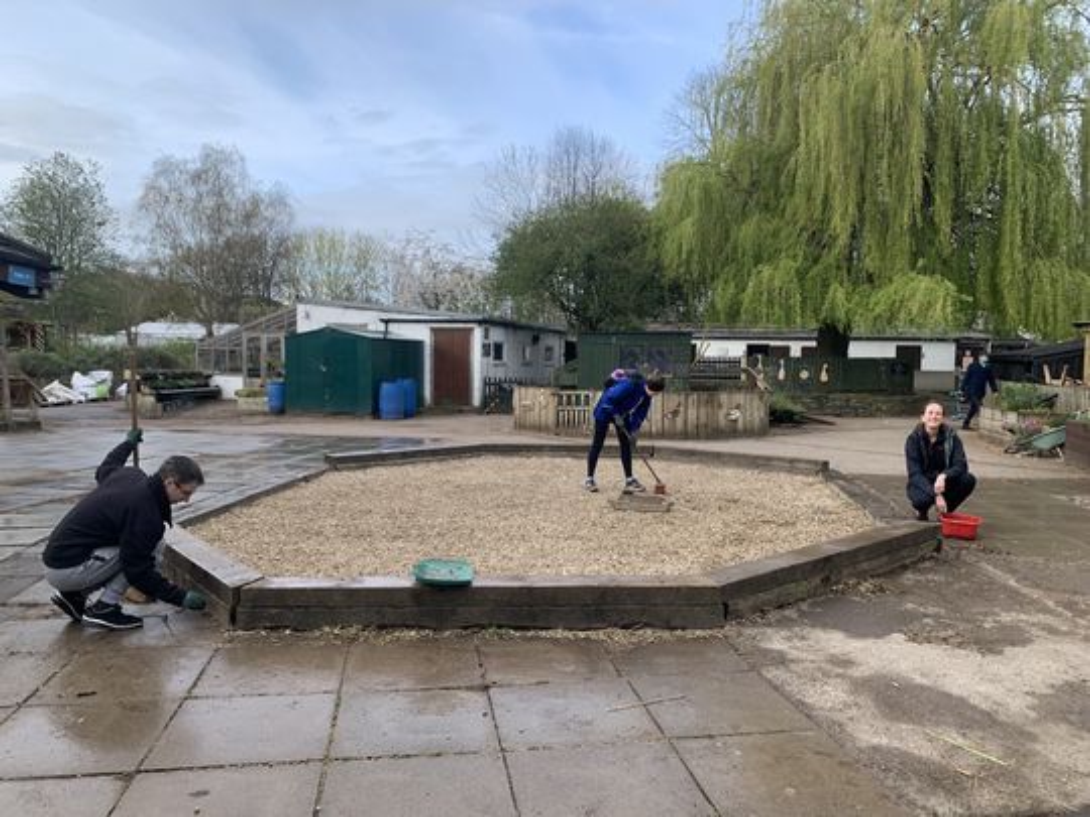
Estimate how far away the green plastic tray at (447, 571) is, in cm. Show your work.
Edge pixels: (411, 572), (475, 572)
True span ≈ 35.9 cm
Span in the image = 475 − 411 = 64 px
Focal length ≈ 890 px
Depth = focal length × true span / span in the image = 890 × 35.9 / 64 = 499.2 cm
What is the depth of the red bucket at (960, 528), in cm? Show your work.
Edge pixels: (939, 521), (979, 527)
True span ≈ 35.0 cm
Span in the image = √((979 − 939)² + (527 − 521)²) = 40 px
Depth = focal length × true span / span in the image = 890 × 35.0 / 40 = 778.8 cm
